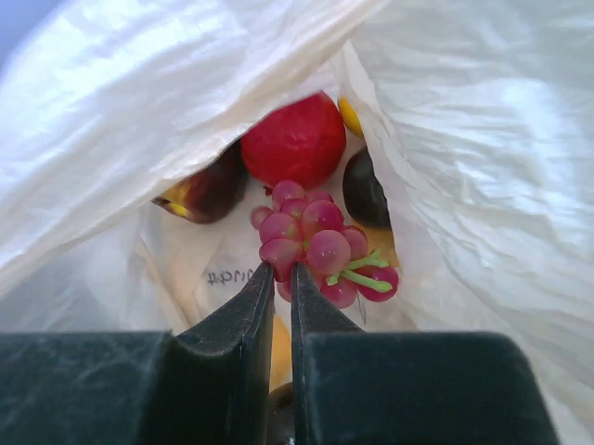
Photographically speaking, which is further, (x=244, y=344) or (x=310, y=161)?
(x=310, y=161)

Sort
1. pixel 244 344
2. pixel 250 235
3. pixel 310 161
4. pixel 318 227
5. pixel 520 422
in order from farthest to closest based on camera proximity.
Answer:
pixel 250 235
pixel 310 161
pixel 318 227
pixel 244 344
pixel 520 422

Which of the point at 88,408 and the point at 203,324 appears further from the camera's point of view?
the point at 203,324

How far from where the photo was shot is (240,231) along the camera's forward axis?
0.287 meters

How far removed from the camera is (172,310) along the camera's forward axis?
29.0 centimetres

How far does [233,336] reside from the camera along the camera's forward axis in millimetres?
78

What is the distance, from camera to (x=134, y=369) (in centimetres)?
3.2

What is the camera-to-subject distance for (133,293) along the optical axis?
0.300 meters

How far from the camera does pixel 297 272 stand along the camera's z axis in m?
0.132

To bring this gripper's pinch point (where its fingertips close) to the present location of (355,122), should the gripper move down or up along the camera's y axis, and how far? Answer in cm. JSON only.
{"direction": "up", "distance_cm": 9.0}

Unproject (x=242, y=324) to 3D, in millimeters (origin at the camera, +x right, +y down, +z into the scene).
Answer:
(-13, 24, 86)

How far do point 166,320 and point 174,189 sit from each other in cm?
11.2

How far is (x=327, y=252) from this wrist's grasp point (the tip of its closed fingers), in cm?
2.2

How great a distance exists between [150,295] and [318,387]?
29.9 cm

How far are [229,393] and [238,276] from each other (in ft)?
0.764

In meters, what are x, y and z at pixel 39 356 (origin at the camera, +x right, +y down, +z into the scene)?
(-0.024, 0.012, 0.033)

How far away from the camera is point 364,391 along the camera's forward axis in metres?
0.030

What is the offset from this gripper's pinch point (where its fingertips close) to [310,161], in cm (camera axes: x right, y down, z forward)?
(1.3, -5.8, 7.7)

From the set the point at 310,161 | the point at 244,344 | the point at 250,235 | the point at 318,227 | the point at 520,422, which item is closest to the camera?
the point at 520,422

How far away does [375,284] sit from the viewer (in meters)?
0.150

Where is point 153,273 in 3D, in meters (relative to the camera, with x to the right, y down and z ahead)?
(-0.122, 0.041, 0.303)

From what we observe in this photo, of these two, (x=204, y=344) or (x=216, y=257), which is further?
(x=216, y=257)

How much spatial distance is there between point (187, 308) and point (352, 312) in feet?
0.430

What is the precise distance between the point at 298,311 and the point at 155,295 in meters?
0.237

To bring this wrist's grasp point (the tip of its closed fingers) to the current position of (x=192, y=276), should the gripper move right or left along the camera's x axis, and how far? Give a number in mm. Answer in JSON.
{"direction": "left", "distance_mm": 80}

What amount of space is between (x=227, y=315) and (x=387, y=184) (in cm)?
15.3

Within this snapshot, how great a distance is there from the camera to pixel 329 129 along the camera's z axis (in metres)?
0.226
